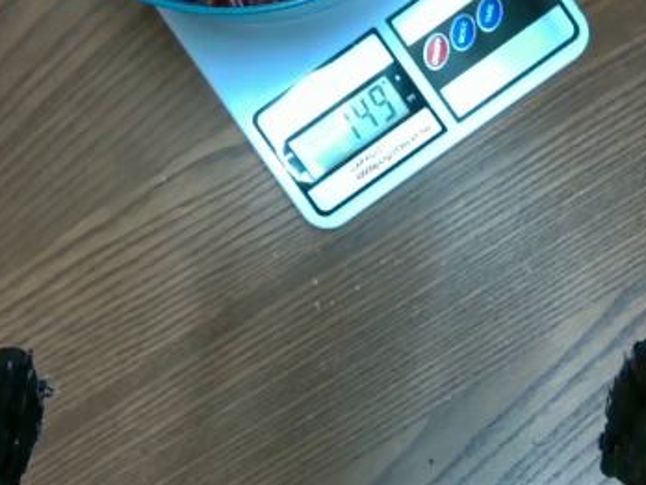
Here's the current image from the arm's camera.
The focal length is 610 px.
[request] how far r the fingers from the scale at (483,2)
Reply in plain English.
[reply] The separation between the fingertips and the scale at (483,2) measures 21.1 cm.
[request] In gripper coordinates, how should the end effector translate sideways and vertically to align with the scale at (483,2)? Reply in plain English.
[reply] In the end effector's frame, pointing the fingers straight at the scale at (483,2) calls for a shift of 6.5 cm right and 2.2 cm up.
